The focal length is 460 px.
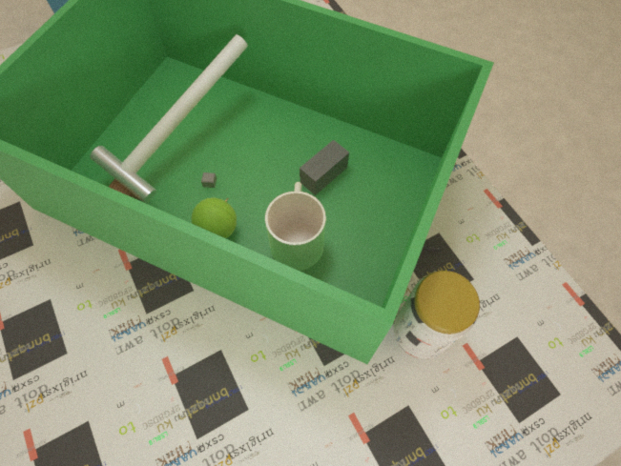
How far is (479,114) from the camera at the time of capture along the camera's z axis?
2015 millimetres

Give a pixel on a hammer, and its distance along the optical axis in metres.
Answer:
(166, 126), 0.725 metres

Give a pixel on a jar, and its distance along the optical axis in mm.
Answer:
(436, 314), 543 mm

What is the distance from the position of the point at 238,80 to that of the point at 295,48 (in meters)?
0.178

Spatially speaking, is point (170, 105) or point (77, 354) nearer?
point (77, 354)

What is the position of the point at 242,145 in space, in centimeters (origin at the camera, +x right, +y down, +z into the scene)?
(-12.1, -15.8, 82.9)

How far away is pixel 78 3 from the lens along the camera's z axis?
679 millimetres

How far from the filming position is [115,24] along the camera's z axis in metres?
0.762

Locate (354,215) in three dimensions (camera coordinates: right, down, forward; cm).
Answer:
(7.3, -2.9, 76.7)

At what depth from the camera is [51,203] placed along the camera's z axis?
2.235 feet

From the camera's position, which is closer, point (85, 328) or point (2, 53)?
point (85, 328)

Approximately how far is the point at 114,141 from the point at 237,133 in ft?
0.715

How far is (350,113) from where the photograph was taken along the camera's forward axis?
0.826 metres

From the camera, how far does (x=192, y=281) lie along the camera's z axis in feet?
2.329

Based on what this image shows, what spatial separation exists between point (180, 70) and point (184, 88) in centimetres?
4.9

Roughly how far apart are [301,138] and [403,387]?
45.2 centimetres

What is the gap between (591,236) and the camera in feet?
5.769

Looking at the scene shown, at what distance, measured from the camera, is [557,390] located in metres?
0.651

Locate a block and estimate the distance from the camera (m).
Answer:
[323, 167], 0.755 m

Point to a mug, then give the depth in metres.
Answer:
(296, 226), 0.754 metres

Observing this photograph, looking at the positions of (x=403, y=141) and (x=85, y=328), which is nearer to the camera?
(x=85, y=328)
